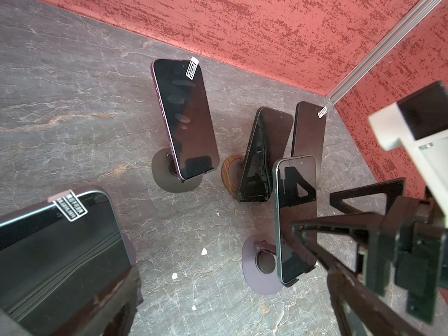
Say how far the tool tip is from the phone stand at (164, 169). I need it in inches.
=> around 9.8 inches
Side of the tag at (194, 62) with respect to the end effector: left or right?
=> left
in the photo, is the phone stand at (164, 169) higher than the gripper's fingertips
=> yes
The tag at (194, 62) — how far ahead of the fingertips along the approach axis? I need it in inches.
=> around 9.2 inches
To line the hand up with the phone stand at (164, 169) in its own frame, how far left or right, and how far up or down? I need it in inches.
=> left 4.4 inches; down 2.2 inches
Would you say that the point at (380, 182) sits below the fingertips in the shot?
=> no
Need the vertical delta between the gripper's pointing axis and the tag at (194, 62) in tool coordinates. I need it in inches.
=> up 3.6 inches
